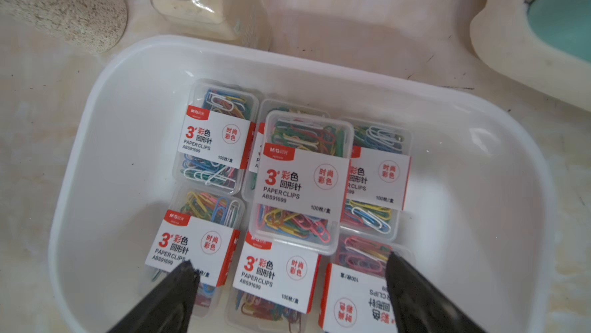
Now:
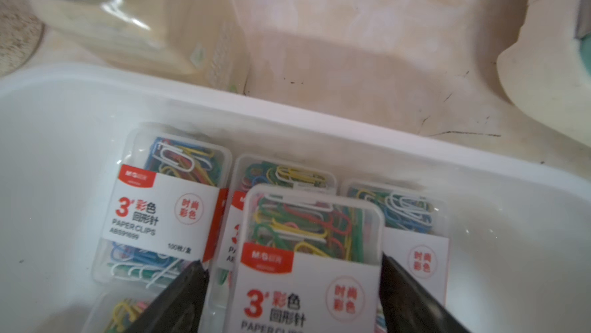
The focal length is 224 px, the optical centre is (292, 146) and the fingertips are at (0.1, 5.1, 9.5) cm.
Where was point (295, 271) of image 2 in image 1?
[295, 159]
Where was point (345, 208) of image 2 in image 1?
[332, 129]
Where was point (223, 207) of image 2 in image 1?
[253, 135]
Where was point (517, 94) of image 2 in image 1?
[483, 51]
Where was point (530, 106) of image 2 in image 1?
[492, 60]
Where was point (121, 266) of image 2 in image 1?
[189, 171]
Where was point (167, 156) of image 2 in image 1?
[216, 101]
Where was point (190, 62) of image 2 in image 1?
[233, 32]
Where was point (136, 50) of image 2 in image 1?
[205, 24]
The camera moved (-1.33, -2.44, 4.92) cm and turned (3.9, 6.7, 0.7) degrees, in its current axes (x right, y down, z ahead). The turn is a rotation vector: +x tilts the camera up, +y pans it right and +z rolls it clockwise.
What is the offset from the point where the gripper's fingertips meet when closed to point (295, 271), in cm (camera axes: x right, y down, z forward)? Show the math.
In image 1: (295, 159)
Lens distortion: small
Without the rotation = (295, 159) rotated by (-3.9, -6.7, -0.7) degrees = (269, 175)
Disparity in y = 175 - 271 = -96 px
Pixels from centre = 175 - 146 = 29 px
Depth = (focal length × move down - pixels from centre × move ahead) / disparity = (224 × (-2.44) - 29 × 4.92) / (-96) = (-546.56 - 142.68) / (-96) = -689.24 / (-96) = 7.2 cm
Right of the camera ≈ 0.1 cm
Down from the camera ≈ 3.7 cm
From the fingertips = (right, down, depth) - fingertips = (0.1, 3.7, 7.2) - (0.1, 5.1, 9.5) = (0.0, -1.4, -2.3) cm
Is that point where the fingertips would close? no
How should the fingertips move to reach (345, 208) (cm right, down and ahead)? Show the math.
In image 1: (332, 129)
Lens distortion: small, but non-square pixels can throw off triangulation
Depth ≈ 8.6 cm
Right of the camera ≈ 2.0 cm
Down from the camera ≈ 2.2 cm
From the fingertips = (right, down, depth) - fingertips = (2.0, 2.2, 8.6) - (0.1, 5.1, 9.5) = (1.9, -2.9, -0.9) cm
Is that point where the fingertips would close? no
